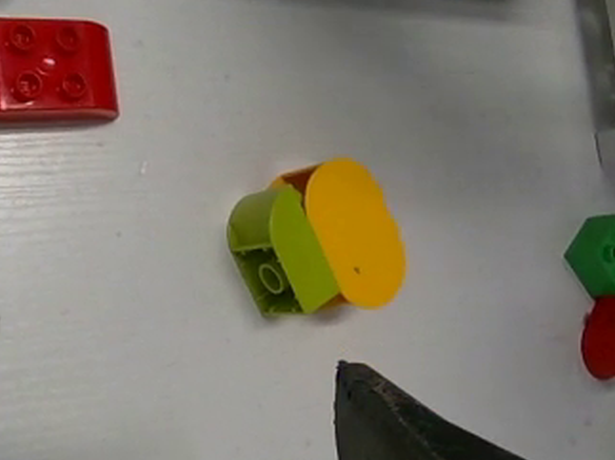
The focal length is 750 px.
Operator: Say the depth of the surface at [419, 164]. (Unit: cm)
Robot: Close to 37.7 cm.
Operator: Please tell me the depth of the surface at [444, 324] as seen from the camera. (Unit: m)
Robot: I'd say 0.377 m.
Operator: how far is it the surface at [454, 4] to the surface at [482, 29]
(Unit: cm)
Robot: About 2.2 cm, straight-line.
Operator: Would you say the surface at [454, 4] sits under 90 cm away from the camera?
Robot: yes
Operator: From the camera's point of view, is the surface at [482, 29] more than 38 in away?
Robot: no
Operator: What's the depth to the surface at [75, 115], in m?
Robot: Depth: 0.264 m.
